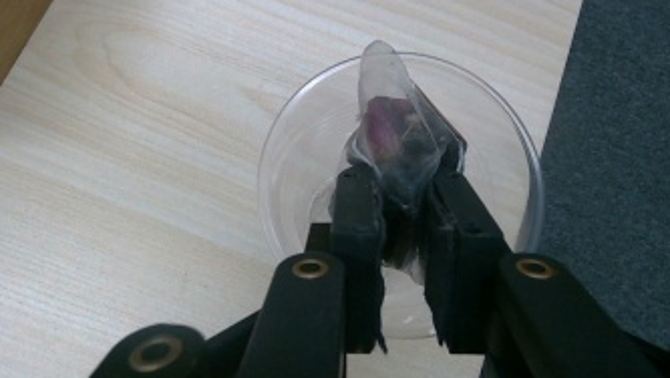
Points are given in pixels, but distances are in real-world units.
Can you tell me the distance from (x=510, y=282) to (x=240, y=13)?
193mm

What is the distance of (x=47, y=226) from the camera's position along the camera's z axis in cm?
19.1

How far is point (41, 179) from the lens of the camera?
0.20 m

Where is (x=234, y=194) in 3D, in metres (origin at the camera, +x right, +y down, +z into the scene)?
(-0.044, 0.002, 0.197)

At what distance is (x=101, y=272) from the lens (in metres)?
0.19

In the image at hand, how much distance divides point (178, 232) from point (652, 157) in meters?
1.10

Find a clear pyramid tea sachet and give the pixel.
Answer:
[391, 121]

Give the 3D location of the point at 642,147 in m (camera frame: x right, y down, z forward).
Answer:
(0.707, -0.094, 0.956)

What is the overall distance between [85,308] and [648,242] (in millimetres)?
1078

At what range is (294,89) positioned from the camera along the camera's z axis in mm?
208

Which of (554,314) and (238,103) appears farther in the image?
(238,103)

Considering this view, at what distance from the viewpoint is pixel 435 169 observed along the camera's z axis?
9.5cm

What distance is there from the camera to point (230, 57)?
0.687 ft

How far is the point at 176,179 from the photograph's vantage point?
19.7 cm

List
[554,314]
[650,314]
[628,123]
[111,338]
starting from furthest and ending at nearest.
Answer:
[628,123] > [650,314] > [111,338] > [554,314]

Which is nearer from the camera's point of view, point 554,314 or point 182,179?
point 554,314

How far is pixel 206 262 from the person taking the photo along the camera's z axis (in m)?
0.19

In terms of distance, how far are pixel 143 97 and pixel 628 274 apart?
3.369 feet

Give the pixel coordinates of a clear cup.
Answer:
[284,159]
